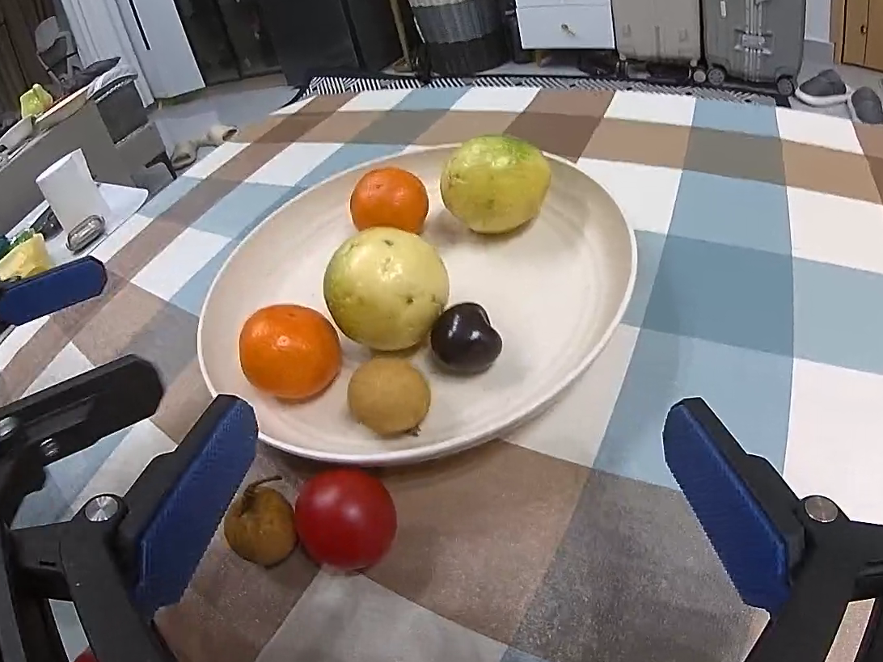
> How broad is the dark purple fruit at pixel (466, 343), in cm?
Approximately 2.5cm
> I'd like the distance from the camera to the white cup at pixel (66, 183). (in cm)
Approximately 60.2cm
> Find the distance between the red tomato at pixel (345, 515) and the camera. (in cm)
Approximately 13.2cm
